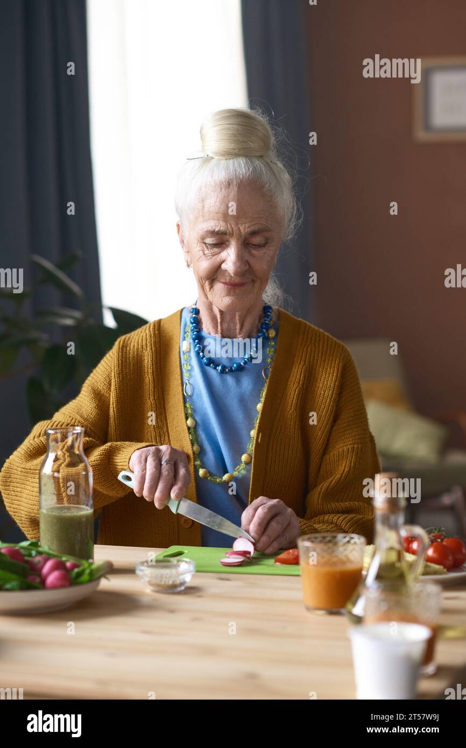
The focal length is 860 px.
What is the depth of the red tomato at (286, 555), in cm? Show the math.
Endpoints: (274, 558), (299, 558)
Physical size ≈ 4.1 cm
Size in the image = 299 − 274 = 25 px
Depth = focal length × physical size / size in the image = 860 × 4.1 / 25 = 141.0 cm
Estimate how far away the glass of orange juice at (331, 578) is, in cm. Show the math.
Endpoints: (333, 533), (332, 613)
Physical size ≈ 10.9 cm
Size in the image = √((333 − 332)² + (613 − 533)²) = 80 px
Depth = focal length × physical size / size in the image = 860 × 10.9 / 80 = 117.2 cm
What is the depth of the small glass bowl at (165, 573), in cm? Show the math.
Endpoints: (136, 574), (195, 571)
Physical size ≈ 8.7 cm
Size in the image = √((195 − 136)² + (574 − 571)²) = 59 px
Depth = focal length × physical size / size in the image = 860 × 8.7 / 59 = 126.8 cm
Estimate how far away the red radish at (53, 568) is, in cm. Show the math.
Endpoints: (40, 574), (66, 574)
Physical size ≈ 3.6 cm
Size in the image = 66 − 40 = 26 px
Depth = focal length × physical size / size in the image = 860 × 3.6 / 26 = 119.1 cm
